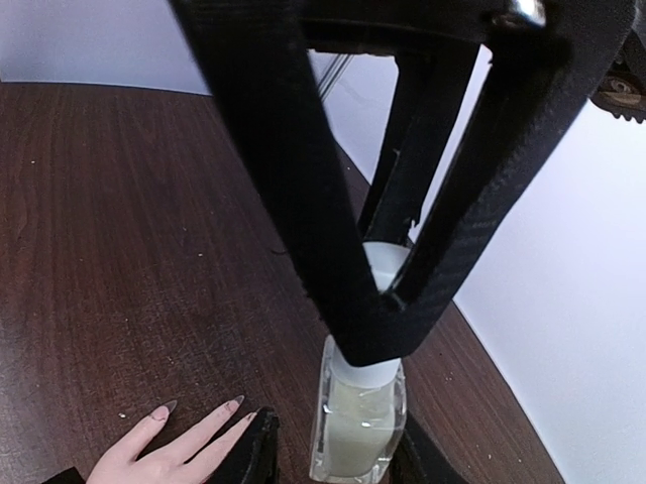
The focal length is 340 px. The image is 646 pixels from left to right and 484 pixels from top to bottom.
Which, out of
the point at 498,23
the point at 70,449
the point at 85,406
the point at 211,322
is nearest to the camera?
the point at 498,23

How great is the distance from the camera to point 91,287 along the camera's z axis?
0.873 feet

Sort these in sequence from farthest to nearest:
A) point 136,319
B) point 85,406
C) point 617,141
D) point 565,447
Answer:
point 565,447, point 617,141, point 136,319, point 85,406

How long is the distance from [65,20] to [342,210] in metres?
0.613

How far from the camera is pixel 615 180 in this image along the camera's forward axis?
1.328 feet

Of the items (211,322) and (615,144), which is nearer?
(211,322)

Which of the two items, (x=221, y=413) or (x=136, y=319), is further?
(x=136, y=319)

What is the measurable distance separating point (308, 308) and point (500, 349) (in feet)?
1.309

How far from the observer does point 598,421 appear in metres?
0.419

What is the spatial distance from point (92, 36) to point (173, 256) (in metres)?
0.411

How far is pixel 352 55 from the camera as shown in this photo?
0.740m

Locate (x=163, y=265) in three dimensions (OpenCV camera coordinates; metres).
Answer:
(-0.171, 0.027, 0.328)

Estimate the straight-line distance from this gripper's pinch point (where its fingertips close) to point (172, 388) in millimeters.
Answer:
224

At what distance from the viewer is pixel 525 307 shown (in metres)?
0.528

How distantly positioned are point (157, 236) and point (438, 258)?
357mm

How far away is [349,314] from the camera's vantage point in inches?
2.38

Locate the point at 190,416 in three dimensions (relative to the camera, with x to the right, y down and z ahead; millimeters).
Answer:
(-116, 150, 248)

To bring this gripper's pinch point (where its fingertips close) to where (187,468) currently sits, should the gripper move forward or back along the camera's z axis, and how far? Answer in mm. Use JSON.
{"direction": "forward", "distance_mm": 106}

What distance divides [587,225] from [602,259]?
2.41 inches

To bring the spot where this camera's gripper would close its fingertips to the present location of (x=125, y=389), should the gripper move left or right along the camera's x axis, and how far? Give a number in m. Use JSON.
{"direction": "left", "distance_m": 0.169}

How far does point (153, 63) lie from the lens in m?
0.502

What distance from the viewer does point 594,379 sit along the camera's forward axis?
43.3 centimetres

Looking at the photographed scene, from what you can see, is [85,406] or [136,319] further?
[136,319]

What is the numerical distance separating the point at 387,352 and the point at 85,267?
0.321 meters

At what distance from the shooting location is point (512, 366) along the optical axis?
1.781 feet

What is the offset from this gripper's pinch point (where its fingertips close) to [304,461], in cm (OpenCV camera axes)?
(-2.3, 15.1, 17.9)

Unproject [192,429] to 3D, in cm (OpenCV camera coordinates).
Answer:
(-10.5, 14.8, 22.5)
